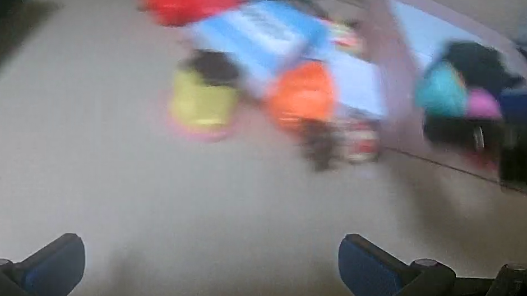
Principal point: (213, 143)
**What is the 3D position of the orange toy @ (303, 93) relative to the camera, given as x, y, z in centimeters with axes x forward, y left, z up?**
[29.0, -6.5, 3.0]

